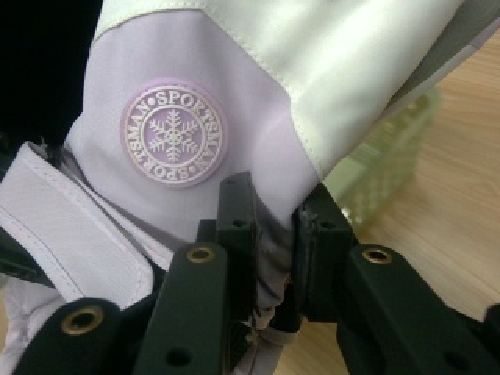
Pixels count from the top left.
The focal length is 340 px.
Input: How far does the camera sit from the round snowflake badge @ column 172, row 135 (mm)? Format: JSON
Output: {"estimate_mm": 92}
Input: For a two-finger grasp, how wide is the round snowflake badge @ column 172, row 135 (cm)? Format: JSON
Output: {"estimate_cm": 2.7}
